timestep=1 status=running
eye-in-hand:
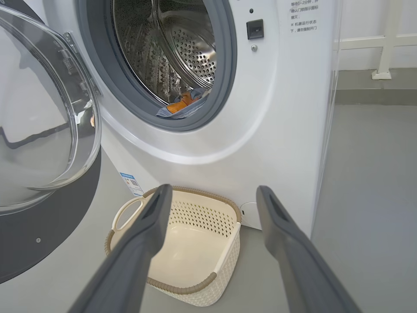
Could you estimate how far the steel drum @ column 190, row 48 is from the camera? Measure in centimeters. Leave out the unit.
63.2
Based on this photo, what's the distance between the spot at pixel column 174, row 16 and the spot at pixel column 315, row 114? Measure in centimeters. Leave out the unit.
50.4
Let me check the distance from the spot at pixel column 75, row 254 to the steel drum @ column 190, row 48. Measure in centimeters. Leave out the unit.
68.6
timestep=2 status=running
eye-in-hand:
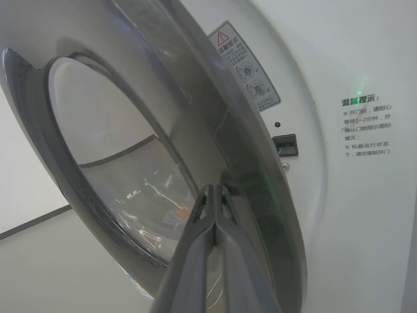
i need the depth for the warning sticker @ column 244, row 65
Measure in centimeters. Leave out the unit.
16.5
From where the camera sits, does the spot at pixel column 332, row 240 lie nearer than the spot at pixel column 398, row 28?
No.
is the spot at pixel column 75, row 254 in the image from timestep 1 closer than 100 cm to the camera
Yes.
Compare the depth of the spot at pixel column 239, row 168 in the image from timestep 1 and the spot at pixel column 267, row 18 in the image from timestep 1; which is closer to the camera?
spot at pixel column 267, row 18 in the image from timestep 1
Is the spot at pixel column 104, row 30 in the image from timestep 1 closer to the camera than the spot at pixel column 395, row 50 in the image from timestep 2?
No.
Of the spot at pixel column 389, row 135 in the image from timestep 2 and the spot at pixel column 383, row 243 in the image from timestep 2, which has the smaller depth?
spot at pixel column 389, row 135 in the image from timestep 2
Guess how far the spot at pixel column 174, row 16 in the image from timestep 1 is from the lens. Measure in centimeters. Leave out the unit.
57.8
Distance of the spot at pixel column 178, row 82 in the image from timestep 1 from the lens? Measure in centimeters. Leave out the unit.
66.7
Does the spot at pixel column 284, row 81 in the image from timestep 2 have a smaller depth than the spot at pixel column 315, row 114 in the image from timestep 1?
Yes.
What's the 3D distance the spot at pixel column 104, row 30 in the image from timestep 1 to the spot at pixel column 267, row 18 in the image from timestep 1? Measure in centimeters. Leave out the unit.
33.7
